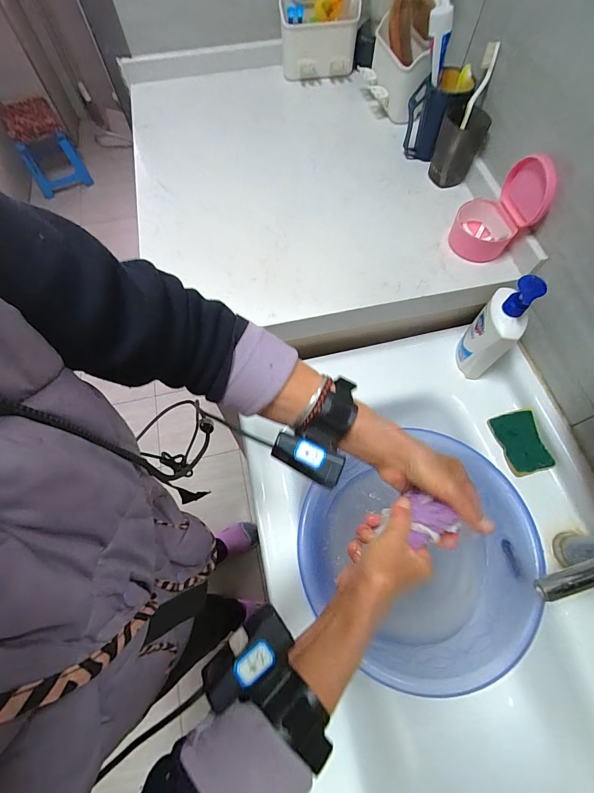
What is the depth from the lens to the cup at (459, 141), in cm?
60.0
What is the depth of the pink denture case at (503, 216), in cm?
52.6
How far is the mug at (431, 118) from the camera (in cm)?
61.8
